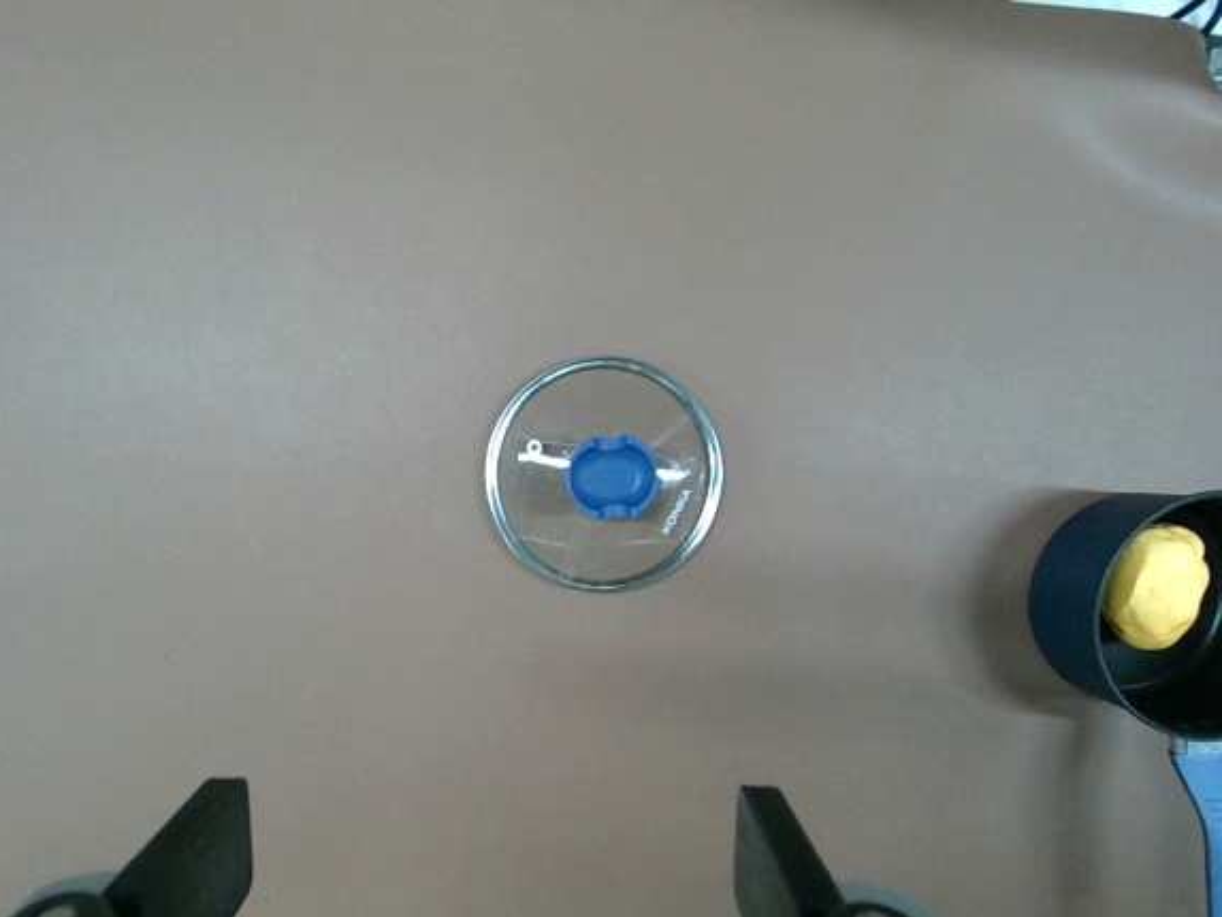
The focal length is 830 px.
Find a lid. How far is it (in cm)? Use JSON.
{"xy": [604, 476], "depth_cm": 55.7}
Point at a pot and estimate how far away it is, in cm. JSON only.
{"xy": [1078, 619], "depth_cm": 56.7}
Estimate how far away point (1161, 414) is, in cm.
62.2
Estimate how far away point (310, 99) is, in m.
0.59
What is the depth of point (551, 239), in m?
0.60
